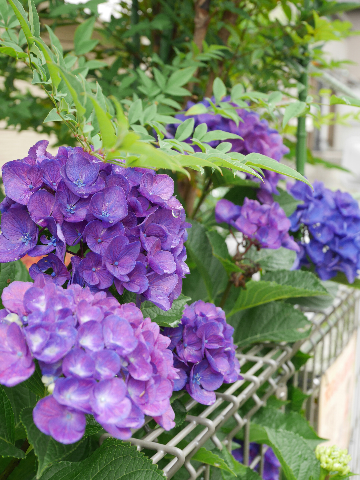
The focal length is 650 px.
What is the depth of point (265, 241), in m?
0.809
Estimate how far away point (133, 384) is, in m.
0.519
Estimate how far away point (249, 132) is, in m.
0.877
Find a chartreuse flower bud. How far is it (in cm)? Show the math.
Location: (333, 459)
Edge pixels: (316, 449), (349, 468)
Apparent size = sqrt((349 - 316)^2 + (468 - 449)^2) = 38 px
Physical size ≈ 4.3 cm
Depth = focal length * physical size / apparent size = 650 * 4.3 / 38 = 73.6 cm
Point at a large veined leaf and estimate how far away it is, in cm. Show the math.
Location: (278, 288)
Edge pixels: (236, 299), (318, 280)
Apparent size = sqrt((318 - 236)^2 + (299 - 280)^2) = 84 px
Physical size ≈ 10.5 cm
Depth = focal length * physical size / apparent size = 650 * 10.5 / 84 = 81.2 cm
